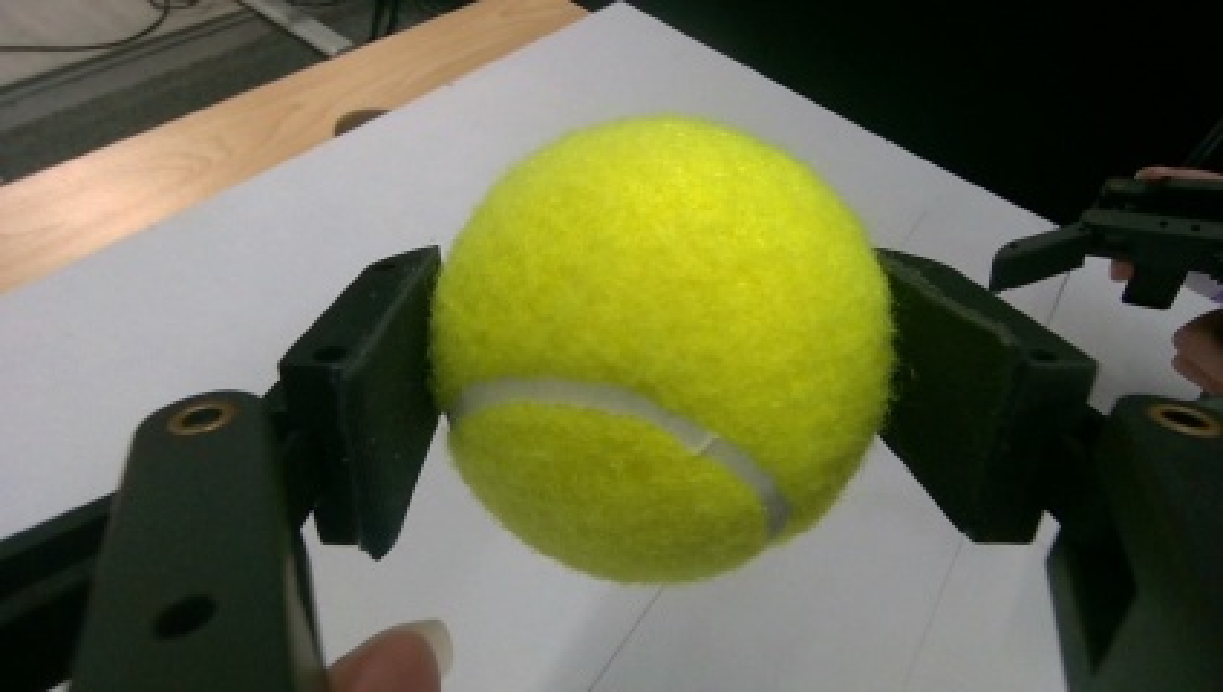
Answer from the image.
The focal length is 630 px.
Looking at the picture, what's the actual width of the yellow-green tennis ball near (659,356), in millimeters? 54 millimeters.
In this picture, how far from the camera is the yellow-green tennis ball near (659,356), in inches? 2 inches.
